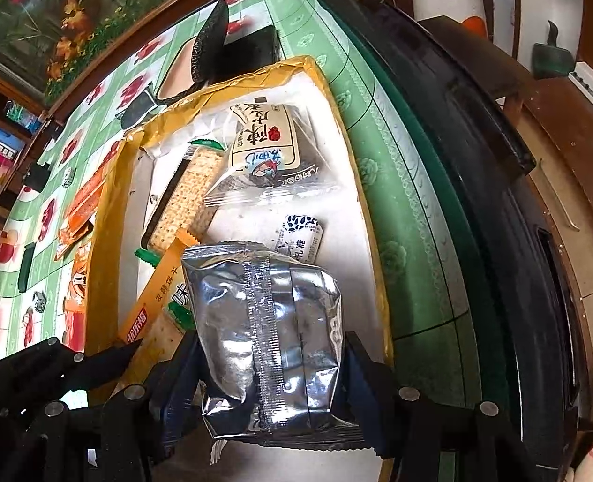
Prompt: Depth estimate for the silver foil pouch located at <269, 336>, please. Use centimeters. A rough figure will do.
Response: 10 centimetres.

Prompt: Tell me if the small candy located at <302, 237> is beyond 8 centimetres from the camera. Answer yes or no.
Response: Yes.

Prompt: What's the camera's distance to the point at <62, 60>? Use centimeters. A rough figure will do.
Response: 86 centimetres.

Prompt: Between the point at <241, 297> and the point at <117, 305>, how much farther out is the latter? Use centimeters. A rough figure will do.
Response: 8 centimetres.

Prompt: Measure the small candy located at <302, 237> to the silver foil pouch located at <269, 336>, straight line. Use centimeters. A rough figure will do.
Response: 7 centimetres.

Prompt: Estimate the true distance between the point at <113, 321> and the point at <62, 60>. Use centimeters. A rough figure will do.
Response: 157 centimetres.

